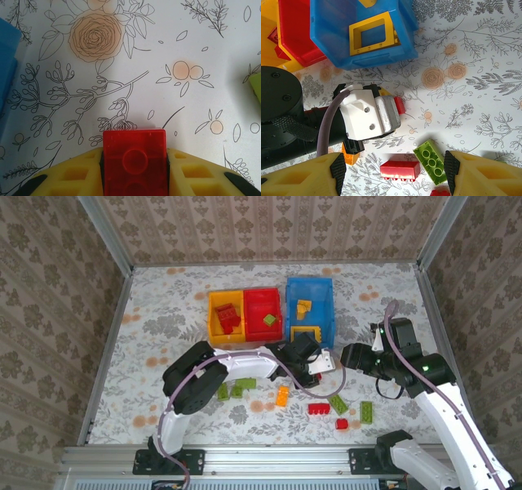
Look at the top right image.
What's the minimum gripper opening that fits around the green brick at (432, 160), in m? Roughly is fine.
around 0.03 metres
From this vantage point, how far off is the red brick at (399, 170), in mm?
around 262 millimetres
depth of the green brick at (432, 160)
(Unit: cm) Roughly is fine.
around 26 centimetres
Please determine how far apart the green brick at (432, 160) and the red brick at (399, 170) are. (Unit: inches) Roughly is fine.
around 2 inches
